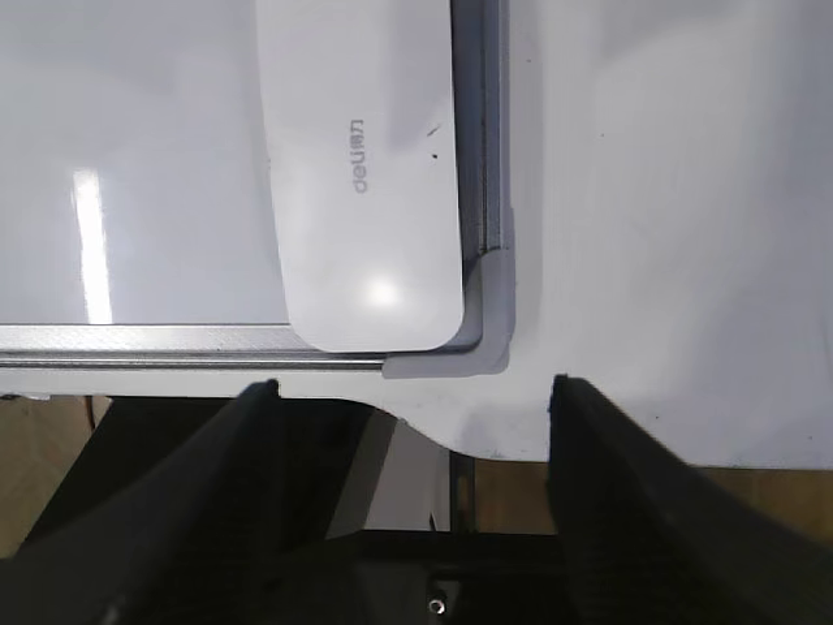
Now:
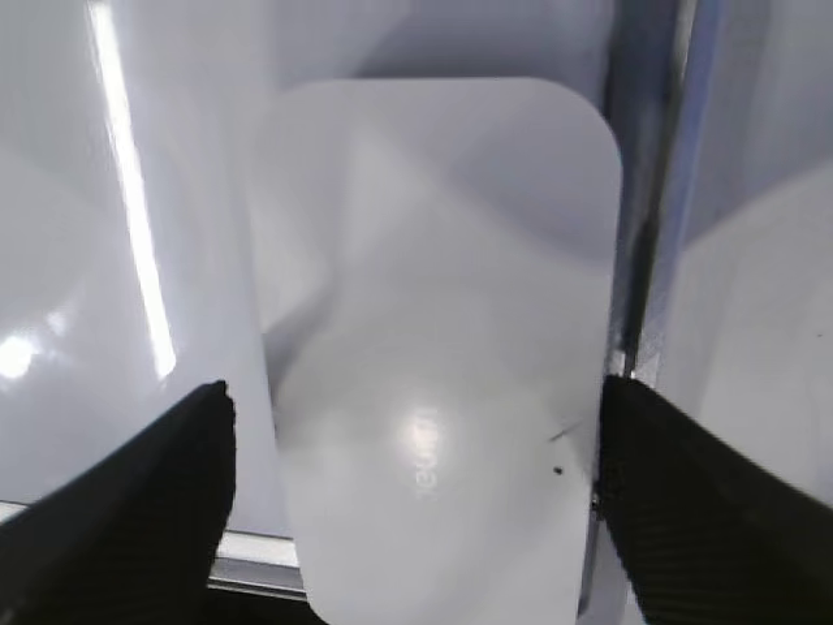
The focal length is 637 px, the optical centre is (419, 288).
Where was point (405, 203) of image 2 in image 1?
out of view
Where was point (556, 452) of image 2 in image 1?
[432, 143]
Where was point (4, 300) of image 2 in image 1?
[80, 154]
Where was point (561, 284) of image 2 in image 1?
[422, 32]
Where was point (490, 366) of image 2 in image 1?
[389, 89]
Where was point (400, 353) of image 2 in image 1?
[339, 88]
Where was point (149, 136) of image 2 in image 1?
[189, 28]
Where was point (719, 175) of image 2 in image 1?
[521, 29]
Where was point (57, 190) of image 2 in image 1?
[128, 69]
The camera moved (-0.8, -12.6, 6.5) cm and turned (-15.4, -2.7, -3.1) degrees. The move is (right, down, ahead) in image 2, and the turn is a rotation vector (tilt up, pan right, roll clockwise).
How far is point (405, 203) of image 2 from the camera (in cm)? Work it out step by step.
Match in image 1: out of view, so can't triangulate
Depth ≈ 10.2 cm
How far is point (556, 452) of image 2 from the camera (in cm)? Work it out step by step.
Match in image 1: (432, 143)
Lens distortion: small
Without the rotation = (432, 143) rotated by (15.4, 2.7, 3.1) degrees = (479, -53)
Disparity in y = -53 - 452 = -505 px
Pixels from centre = -53 - 288 = -341 px
Depth = (focal length × move down - pixels from centre × move ahead) / disparity = (637 × (-12.6) - (-341) × 6.5) / (-505) = (-8026.2 - (-2216.5)) / (-505) = -5809.7 / (-505) = 11.5 cm
